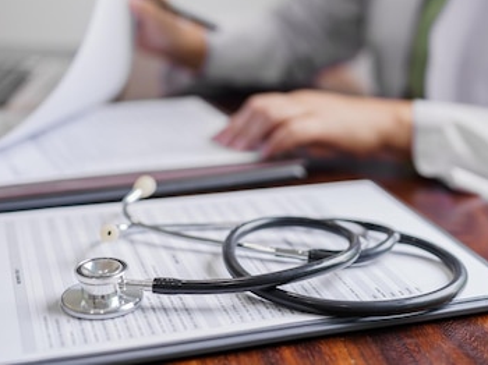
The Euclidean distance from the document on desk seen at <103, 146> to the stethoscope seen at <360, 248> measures 31.1 cm.
